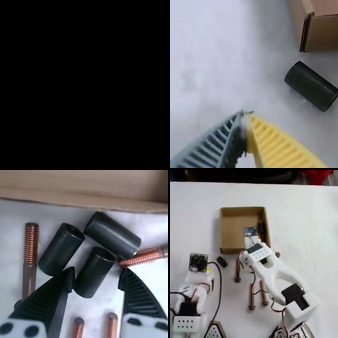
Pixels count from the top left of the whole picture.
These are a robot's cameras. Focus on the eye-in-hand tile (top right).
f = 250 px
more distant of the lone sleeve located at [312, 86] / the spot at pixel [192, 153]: The lone sleeve located at [312, 86]
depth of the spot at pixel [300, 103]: 0.18m
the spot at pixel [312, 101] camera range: 0.17m
